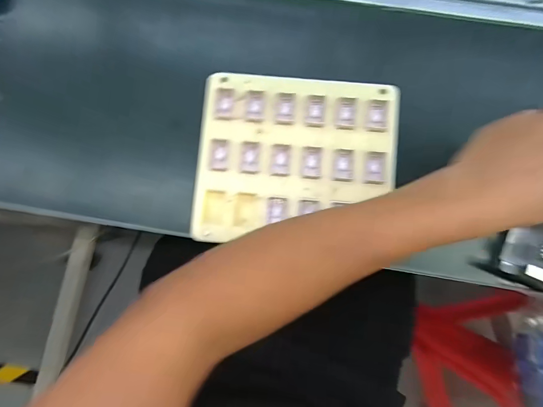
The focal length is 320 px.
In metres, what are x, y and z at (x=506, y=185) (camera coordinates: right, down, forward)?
(0.155, -0.012, 0.213)

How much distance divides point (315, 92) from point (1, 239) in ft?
4.27

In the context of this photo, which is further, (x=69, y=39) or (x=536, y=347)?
(x=536, y=347)

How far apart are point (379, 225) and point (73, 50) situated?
0.42 meters

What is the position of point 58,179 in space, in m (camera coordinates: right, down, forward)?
(-0.270, -0.031, 0.408)

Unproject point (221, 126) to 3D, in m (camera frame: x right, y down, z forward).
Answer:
(-0.052, -0.080, 0.333)

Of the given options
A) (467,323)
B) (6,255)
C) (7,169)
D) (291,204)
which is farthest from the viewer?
(6,255)

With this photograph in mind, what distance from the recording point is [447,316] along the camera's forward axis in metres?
0.81

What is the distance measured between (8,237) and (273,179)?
4.092ft

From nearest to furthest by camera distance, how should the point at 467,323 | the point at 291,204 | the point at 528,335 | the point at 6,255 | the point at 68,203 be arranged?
the point at 291,204 < the point at 68,203 < the point at 528,335 < the point at 467,323 < the point at 6,255

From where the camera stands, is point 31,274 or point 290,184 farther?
point 31,274

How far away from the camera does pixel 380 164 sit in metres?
0.33

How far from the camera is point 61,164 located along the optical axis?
408 millimetres

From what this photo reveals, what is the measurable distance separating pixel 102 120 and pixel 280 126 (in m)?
0.25

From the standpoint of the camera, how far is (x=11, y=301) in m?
1.16

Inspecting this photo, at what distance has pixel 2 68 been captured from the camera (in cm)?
37.7

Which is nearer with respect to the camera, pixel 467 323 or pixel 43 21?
pixel 43 21

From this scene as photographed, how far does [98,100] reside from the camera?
416mm

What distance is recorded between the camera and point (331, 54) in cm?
37.2

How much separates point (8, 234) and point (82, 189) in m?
1.00

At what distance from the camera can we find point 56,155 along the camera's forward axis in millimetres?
403

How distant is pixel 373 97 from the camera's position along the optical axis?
1.093 feet

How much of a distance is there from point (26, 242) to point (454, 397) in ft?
4.94
